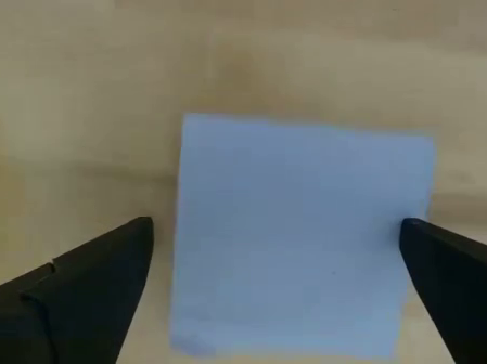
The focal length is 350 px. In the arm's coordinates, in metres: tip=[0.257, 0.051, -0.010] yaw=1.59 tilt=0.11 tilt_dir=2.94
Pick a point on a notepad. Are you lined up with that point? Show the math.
Notepad: at (304, 237)
Spot straight below the gripper: (281, 228)
Offset right in the picture: about 0.007 m
Offset up in the picture: about -0.003 m
Picture right, in the arm's axes = (cos(yaw), sin(yaw)) = (cos(1.59), sin(1.59)) = (-0.019, 1.000)
Picture up, in the arm's axes = (-sin(yaw), cos(yaw)) = (-1.000, -0.019)
Move = offset right * picture right + offset up * picture up = 0.007 * (-0.019, 1.000) + (-0.003) * (-1.000, -0.019) = (0.003, 0.007) m
Goal = tip + move = (0.257, 0.051) + (0.003, 0.007) = (0.260, 0.058) m
Length of the move = sqrt(0.003^2 + 0.007^2) = 0.008 m
Lined up (within 0.02 m)? 0.008 < 0.02, so yes
